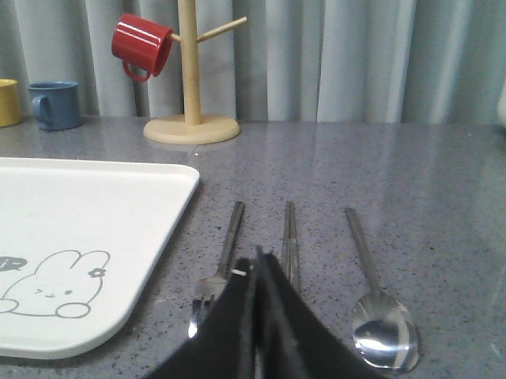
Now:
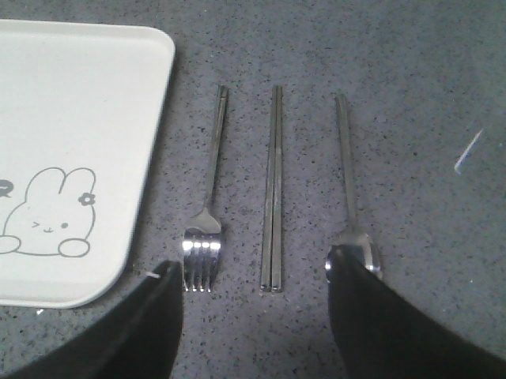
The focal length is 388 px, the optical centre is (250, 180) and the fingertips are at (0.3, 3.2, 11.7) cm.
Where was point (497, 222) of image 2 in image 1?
out of view
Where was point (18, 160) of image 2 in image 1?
[39, 245]
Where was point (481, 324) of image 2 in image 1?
out of view
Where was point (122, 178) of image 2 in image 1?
[135, 259]
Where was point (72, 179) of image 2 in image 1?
[86, 258]
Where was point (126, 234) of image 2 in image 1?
[130, 298]
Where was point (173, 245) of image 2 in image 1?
[180, 313]
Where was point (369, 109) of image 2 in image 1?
[378, 218]
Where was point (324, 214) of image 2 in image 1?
[345, 291]
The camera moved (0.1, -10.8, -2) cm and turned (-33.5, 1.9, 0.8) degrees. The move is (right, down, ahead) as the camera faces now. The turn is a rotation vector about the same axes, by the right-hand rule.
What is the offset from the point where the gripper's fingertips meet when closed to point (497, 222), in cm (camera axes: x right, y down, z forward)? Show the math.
Same point in image 1: out of view, so can't triangulate
Depth ≈ 28.1 cm
Right of the camera ≈ 17.7 cm
Down from the camera ≈ 3.0 cm
Offset = (right, down, depth) − fingertips = (17.7, 3.0, 28.1) − (0.3, 3.2, 11.7) = (17.4, -0.2, 16.4) cm
Would closing now pinch that exact spot? no
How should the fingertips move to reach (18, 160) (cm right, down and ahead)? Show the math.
Same point in image 1: (39, 245)
Lens distortion: small
Corrected for the turn = (39, 245) rotated by (33.5, -1.9, -0.8) degrees = (4, 10)
Parallax in y = 10 − 160 = -150 px
Pixels from centre = 10 − 180 = -170 px
Depth = (focal length × move down − pixels from centre × move ahead) / parallax = (388 × (-10.8) − (-170) × (-2)) / (-150) = (-4190.4 − 340) / (-150) = -4530.4 / (-150) = 30.2 cm
Right of the camera ≈ -17.8 cm
Down from the camera ≈ -1.5 cm
Offset = (right, down, depth) − fingertips = (-17.8, -1.5, 30.2) − (0.3, 3.2, 11.7) = (-18.1, -4.7, 18.5) cm
Would closing now pinch that exact spot? no
